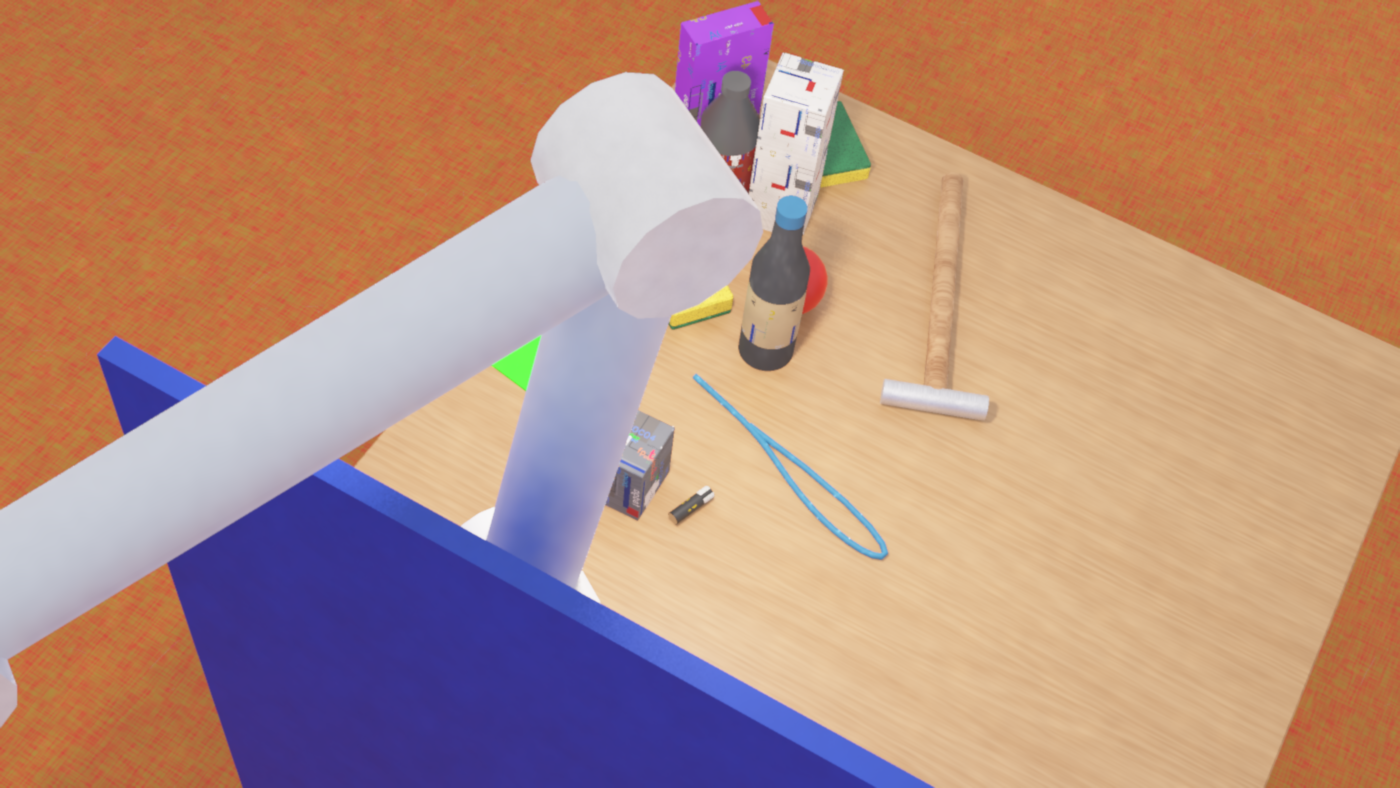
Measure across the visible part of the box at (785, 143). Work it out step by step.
Physical span ~ 7.5 cm
Endpoints: (758, 138), (826, 152)
Span in the image = sqrt((826 - 758)**2 + (152 - 138)**2) = 69 px
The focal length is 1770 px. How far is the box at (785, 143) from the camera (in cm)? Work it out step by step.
Depth = focal length * physical span / span in the image = 1770 * 7.5 / 69 = 192.4 cm
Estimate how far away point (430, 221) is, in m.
2.86
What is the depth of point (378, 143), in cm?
294.7
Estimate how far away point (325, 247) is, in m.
2.81
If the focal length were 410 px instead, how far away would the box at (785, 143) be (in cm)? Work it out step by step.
Depth = focal length * physical span / span in the image = 410 * 7.5 / 69 = 44.6 cm
